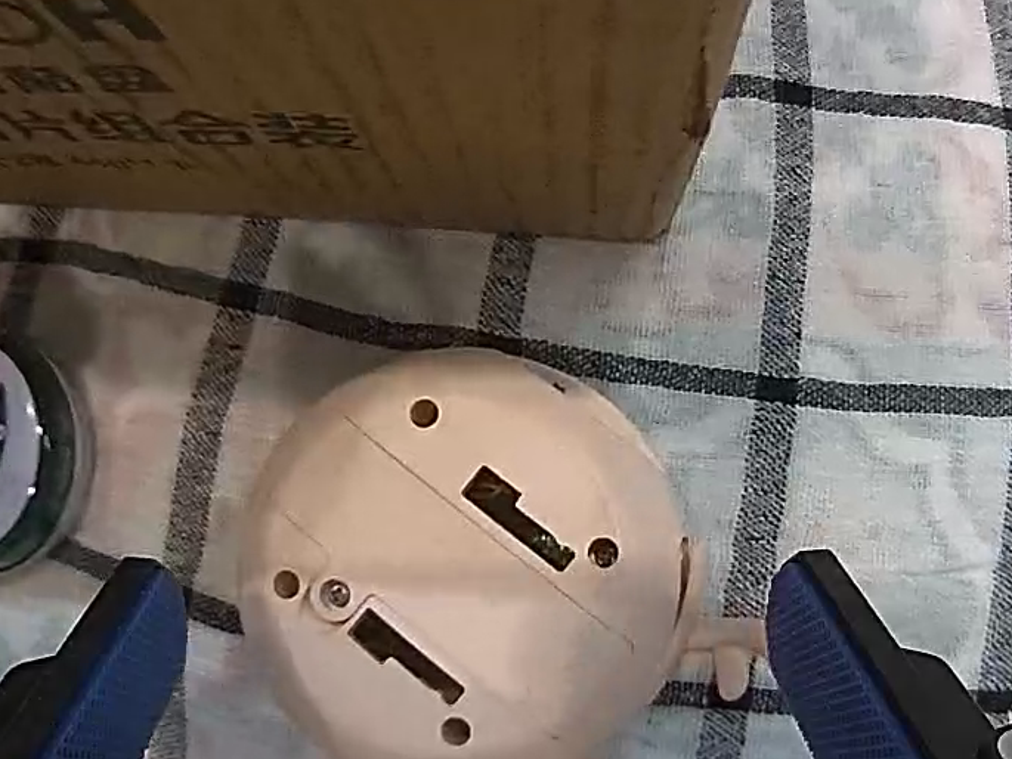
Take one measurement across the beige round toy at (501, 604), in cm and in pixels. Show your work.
Real size ≈ 6.9 cm
Edge pixels: (283, 433), (642, 715)
Apparent size = √((642 − 283)² + (715 − 433)²) = 457 px
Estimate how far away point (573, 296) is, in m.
0.166
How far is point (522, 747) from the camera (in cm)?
11.8
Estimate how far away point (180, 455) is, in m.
0.168
